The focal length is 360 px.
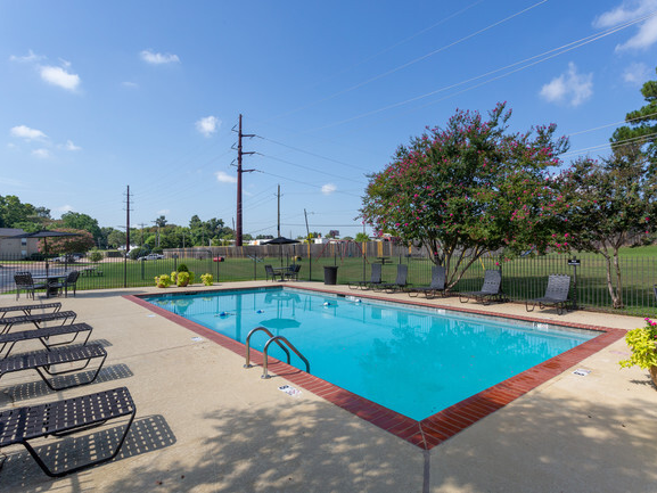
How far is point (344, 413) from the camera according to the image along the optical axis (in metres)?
3.67

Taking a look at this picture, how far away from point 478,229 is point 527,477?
952cm

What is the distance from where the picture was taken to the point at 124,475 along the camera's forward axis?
2.70m

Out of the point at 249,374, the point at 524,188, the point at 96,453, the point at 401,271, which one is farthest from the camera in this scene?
the point at 401,271

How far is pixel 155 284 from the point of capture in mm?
17177

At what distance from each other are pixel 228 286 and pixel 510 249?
38.8 ft

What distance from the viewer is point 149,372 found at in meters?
5.01

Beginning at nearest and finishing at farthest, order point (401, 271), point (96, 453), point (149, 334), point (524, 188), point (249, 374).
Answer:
1. point (96, 453)
2. point (249, 374)
3. point (149, 334)
4. point (524, 188)
5. point (401, 271)

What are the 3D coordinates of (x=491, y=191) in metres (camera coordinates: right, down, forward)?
(5.14, -1.72, 11.11)

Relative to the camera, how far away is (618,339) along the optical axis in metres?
6.56

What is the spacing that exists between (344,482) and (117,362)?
4414 mm

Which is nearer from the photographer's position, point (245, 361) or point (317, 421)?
point (317, 421)

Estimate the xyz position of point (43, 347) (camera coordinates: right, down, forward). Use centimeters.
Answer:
(-496, 177, 633)

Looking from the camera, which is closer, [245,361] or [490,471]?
[490,471]

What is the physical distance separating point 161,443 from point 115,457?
34cm

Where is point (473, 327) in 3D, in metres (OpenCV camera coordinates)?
(3.76, 2.11, 9.16)

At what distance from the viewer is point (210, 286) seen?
1656 centimetres

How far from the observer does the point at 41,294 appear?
14442 millimetres

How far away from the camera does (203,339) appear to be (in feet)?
22.6

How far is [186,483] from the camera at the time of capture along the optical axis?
8.44 ft

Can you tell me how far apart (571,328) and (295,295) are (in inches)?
410

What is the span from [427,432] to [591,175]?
365 inches

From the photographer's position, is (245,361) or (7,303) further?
(7,303)
